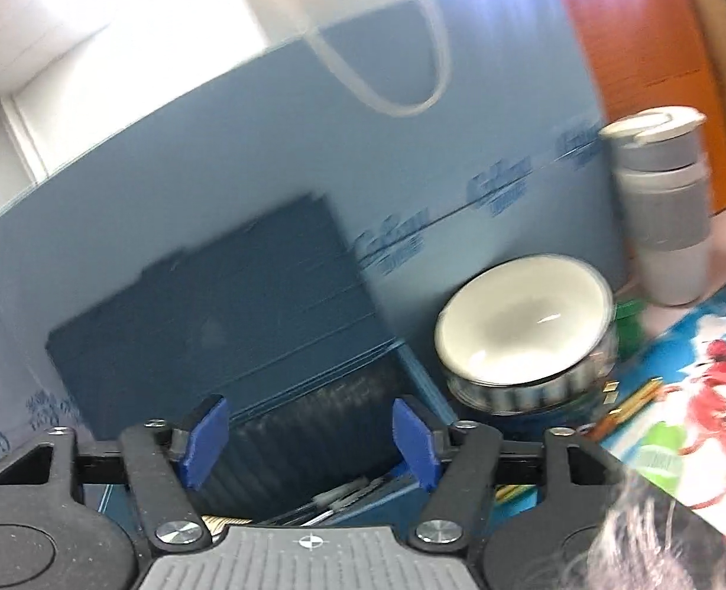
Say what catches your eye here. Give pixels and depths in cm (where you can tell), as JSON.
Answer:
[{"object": "colourful mat", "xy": [707, 379]}, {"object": "grey-banded cup", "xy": [664, 207], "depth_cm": 25.8}, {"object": "white bowl", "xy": [522, 313], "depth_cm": 25.6}]

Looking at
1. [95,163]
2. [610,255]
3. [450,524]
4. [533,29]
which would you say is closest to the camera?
[450,524]

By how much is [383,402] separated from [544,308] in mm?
112

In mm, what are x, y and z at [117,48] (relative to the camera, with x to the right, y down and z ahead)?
(-1949, -2072, 2827)

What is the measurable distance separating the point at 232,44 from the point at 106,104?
3674mm

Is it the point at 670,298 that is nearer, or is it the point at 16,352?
the point at 16,352

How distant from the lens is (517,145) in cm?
27.6

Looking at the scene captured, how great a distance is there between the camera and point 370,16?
22.7cm

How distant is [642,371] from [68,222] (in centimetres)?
38.2

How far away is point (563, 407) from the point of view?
0.699ft

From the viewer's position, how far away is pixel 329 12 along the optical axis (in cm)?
23.5

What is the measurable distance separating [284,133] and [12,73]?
13.010ft

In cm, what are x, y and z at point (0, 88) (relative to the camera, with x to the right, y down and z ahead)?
(-302.0, -182.3, 252.2)

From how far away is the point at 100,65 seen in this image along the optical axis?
2847mm

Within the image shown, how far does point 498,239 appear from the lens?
292 mm

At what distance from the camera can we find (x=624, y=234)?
12.89 inches

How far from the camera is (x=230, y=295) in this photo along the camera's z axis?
24.1 centimetres

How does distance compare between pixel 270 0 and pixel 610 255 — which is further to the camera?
pixel 610 255
